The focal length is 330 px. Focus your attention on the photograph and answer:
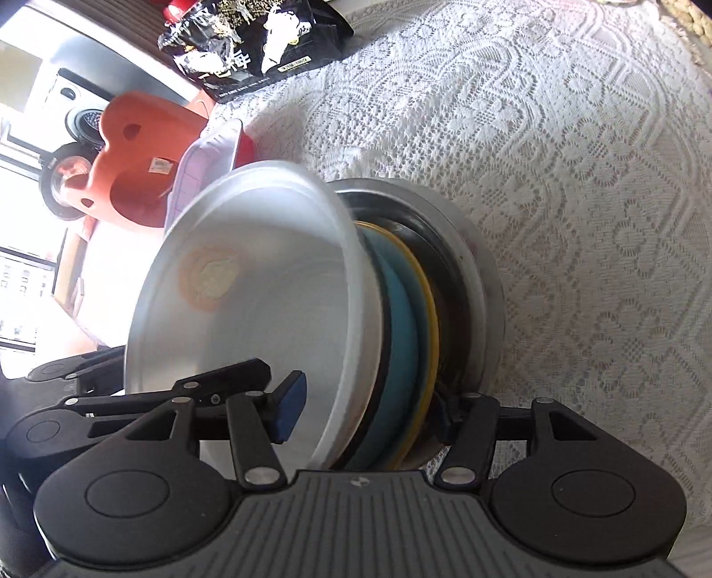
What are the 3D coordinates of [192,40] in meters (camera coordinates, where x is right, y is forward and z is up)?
(-0.218, 0.287, 0.337)

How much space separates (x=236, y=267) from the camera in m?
0.149

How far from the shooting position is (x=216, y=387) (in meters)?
0.114

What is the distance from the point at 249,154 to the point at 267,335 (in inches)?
10.61

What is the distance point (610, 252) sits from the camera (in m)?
0.169

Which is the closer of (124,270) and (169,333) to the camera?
(169,333)

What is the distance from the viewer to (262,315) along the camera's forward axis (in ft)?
0.512

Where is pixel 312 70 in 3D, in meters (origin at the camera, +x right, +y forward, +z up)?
(-0.061, 0.342, 0.288)

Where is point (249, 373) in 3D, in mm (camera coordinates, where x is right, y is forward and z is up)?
(-45, 127, -30)

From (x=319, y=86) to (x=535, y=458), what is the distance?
397 mm

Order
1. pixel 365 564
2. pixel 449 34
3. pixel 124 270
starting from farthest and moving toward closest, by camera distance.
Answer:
pixel 124 270
pixel 449 34
pixel 365 564

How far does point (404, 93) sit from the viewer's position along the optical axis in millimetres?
267

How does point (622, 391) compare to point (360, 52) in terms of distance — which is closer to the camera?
point (622, 391)

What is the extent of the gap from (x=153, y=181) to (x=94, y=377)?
644 millimetres

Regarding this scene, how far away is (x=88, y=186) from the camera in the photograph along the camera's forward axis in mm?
457

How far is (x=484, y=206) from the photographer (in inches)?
8.52

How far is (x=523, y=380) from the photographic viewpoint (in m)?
0.184

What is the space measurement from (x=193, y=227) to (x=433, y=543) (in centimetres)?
14.7

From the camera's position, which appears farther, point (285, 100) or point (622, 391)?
point (285, 100)

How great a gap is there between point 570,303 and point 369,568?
0.197 metres

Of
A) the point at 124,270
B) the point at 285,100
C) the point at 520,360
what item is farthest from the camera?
the point at 124,270

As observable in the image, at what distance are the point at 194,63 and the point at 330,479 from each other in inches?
20.06

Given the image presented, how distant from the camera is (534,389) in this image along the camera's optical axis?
0.180 meters
